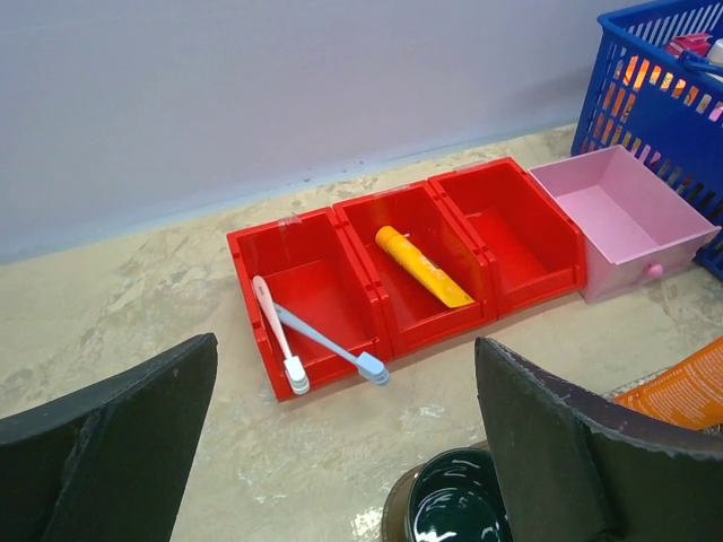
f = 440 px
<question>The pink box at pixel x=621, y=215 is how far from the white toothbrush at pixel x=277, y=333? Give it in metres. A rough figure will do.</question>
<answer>0.49 m.</answer>
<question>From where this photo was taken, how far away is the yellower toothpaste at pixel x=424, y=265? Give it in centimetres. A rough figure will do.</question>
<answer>50 cm.</answer>
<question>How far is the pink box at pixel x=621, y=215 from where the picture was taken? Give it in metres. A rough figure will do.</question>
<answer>0.60 m.</answer>
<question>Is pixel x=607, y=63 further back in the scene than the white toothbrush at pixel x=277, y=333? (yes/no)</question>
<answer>Yes.</answer>
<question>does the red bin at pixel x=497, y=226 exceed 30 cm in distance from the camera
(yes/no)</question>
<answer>Yes.</answer>
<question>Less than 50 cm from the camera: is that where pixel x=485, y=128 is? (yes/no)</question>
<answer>No.</answer>
